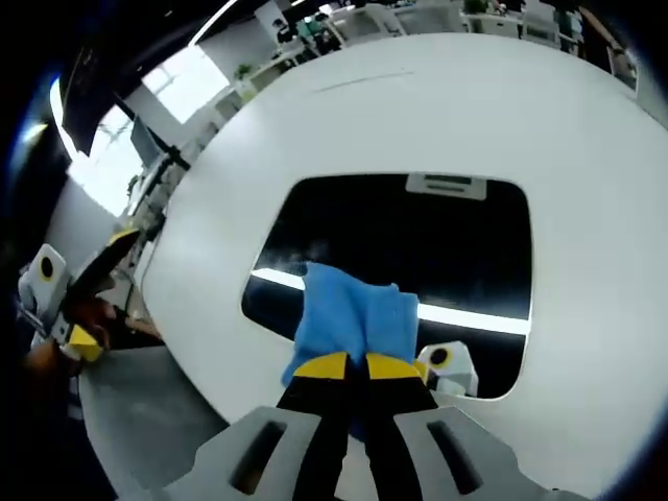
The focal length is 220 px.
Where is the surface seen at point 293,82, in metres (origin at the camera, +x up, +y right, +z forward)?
(0.595, -0.180, 0.572)

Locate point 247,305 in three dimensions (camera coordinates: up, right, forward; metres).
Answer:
(-0.045, -0.090, 0.184)

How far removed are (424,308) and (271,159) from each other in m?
0.30

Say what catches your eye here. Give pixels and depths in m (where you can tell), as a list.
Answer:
- mirror [418,251]
- worktop [313,137]: 0.283 m
- cleaning cloth [351,319]: 0.117 m

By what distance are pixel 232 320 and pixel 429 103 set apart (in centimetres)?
34.8

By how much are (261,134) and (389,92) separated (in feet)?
0.90

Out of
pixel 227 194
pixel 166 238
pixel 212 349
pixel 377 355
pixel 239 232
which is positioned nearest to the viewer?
pixel 377 355

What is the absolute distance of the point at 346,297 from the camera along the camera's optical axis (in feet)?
0.41

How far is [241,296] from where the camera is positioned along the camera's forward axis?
192 millimetres

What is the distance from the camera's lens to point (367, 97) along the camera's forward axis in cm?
29.2

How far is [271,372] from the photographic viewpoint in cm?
15.0

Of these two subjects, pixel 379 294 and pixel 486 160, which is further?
pixel 486 160

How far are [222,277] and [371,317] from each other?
0.19m

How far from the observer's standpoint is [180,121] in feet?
9.78

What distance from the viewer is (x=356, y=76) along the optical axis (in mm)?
373

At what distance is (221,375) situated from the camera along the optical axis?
0.547 feet

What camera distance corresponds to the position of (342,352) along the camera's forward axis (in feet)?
0.35

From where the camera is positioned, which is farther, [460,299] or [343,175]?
[343,175]
